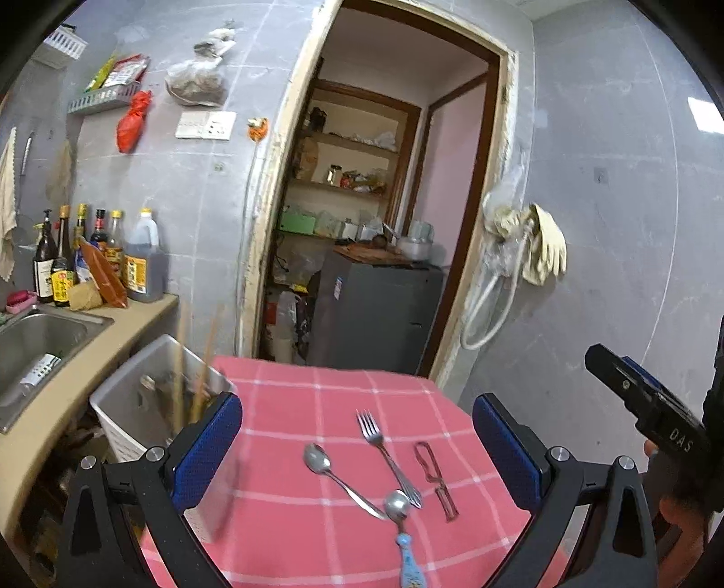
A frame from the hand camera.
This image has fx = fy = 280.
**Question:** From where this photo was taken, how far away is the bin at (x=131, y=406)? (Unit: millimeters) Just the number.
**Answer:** 157

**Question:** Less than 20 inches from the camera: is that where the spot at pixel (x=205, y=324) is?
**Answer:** No

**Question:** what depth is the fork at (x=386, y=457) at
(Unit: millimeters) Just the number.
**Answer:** 356

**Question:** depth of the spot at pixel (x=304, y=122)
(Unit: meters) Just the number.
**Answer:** 1.632

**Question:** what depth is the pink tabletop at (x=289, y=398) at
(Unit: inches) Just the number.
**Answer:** 16.5

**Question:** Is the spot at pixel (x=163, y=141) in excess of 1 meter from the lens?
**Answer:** No

